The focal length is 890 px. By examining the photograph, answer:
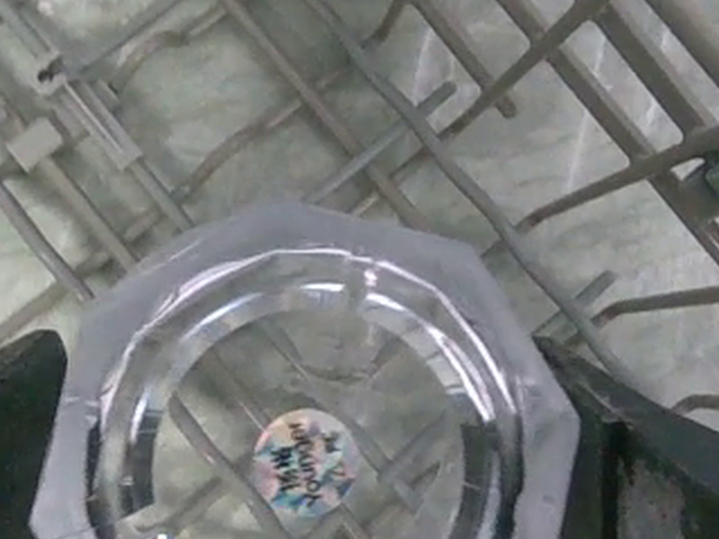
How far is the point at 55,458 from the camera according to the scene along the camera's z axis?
0.11 meters

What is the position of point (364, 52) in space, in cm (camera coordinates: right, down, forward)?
(0.1, -5.3, 21.4)

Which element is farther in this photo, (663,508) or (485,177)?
(485,177)

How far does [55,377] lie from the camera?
0.12 m

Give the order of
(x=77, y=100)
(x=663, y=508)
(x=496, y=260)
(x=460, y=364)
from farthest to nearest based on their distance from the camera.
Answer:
(x=496, y=260) > (x=77, y=100) > (x=460, y=364) > (x=663, y=508)

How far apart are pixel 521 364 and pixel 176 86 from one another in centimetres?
12.6

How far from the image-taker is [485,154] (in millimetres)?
221

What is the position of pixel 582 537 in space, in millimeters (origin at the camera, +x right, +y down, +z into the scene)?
(23, 28, 93)

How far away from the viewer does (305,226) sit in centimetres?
11.9

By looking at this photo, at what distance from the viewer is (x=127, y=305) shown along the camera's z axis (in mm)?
115

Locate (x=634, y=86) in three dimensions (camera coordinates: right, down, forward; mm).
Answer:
(71, -47, 230)

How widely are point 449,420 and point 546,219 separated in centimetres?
11.5

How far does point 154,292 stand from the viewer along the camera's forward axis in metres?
0.11

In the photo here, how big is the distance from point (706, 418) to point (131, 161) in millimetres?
153

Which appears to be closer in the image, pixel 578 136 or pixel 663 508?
pixel 663 508

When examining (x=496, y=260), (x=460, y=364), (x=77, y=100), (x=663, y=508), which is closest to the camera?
(x=663, y=508)

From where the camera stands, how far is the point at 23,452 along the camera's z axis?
0.10 metres

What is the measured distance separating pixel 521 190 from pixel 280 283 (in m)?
0.12

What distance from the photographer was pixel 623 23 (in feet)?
0.47

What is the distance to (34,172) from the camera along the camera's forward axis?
20.2 centimetres

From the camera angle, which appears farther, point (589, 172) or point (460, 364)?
point (589, 172)

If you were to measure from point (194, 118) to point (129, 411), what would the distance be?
0.368 ft

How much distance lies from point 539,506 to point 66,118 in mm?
145
